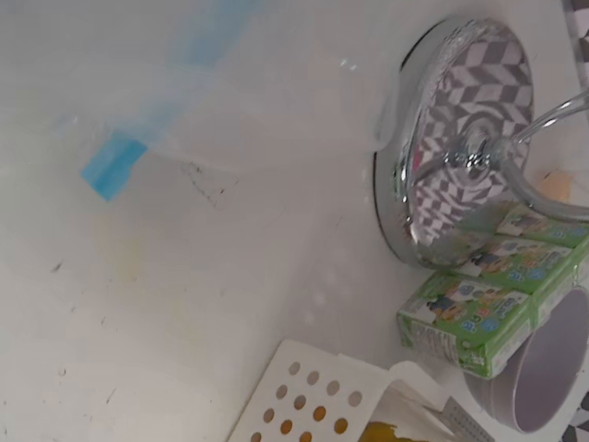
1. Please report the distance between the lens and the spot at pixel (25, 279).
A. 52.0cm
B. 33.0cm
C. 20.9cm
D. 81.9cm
C. 20.9cm
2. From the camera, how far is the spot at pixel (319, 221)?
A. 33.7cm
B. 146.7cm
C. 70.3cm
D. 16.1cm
A. 33.7cm
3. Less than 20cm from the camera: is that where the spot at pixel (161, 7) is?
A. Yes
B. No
B. No
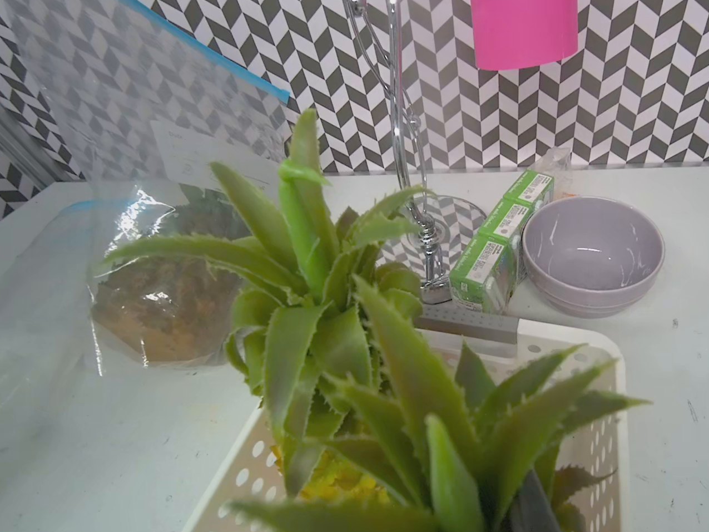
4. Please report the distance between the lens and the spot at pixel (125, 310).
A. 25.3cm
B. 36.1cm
B. 36.1cm
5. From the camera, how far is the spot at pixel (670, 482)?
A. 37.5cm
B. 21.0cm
B. 21.0cm
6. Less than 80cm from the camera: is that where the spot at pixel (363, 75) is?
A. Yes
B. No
A. Yes
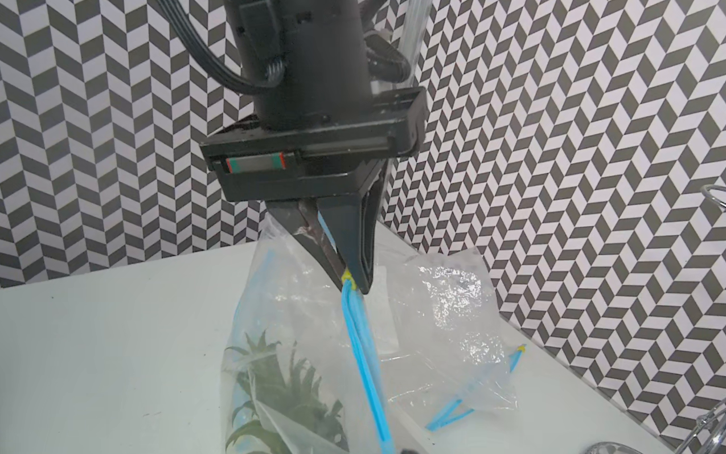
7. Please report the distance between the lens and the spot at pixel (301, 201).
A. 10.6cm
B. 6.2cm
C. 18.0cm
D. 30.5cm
C. 18.0cm
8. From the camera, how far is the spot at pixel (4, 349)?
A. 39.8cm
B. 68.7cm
A. 39.8cm
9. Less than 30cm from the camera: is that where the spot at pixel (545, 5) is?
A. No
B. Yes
A. No
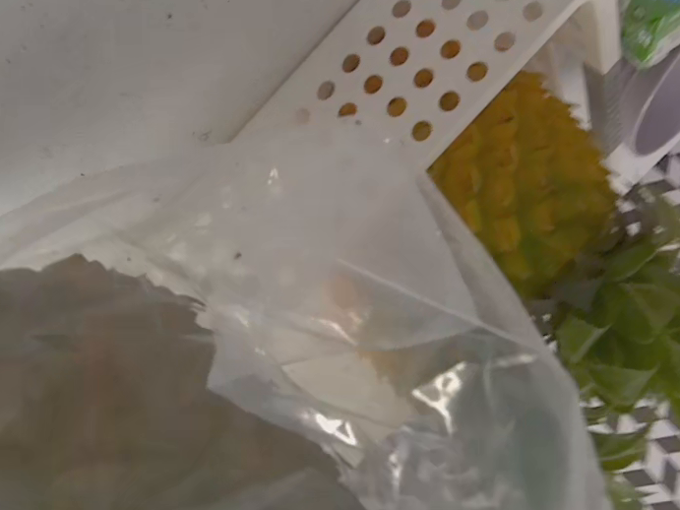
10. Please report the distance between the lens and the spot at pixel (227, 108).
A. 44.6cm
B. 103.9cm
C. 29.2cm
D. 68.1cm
C. 29.2cm
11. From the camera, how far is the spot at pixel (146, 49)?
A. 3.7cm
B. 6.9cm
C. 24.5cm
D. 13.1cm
C. 24.5cm
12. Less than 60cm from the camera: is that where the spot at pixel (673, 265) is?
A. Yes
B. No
A. Yes
